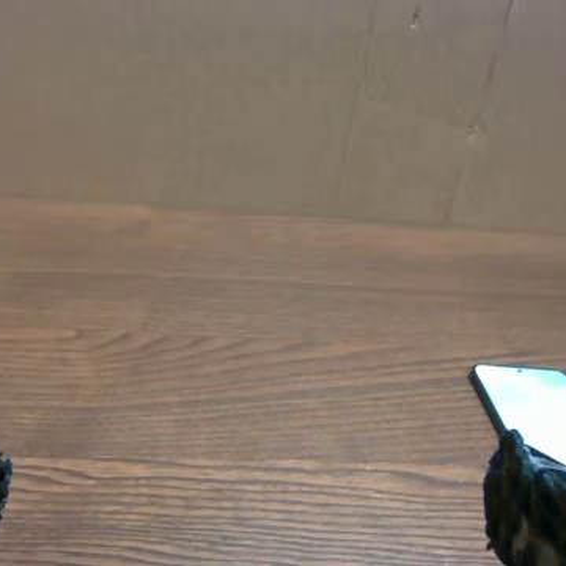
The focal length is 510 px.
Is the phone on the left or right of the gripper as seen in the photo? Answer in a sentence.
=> The side of the gripper that the phone is on is the right.
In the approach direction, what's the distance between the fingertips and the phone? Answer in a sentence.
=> Along where the gripper points, the separation between its tips and the phone is 21.6 cm.
